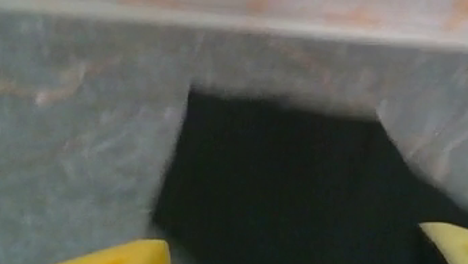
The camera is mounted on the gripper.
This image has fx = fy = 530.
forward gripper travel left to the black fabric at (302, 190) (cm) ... 17.4
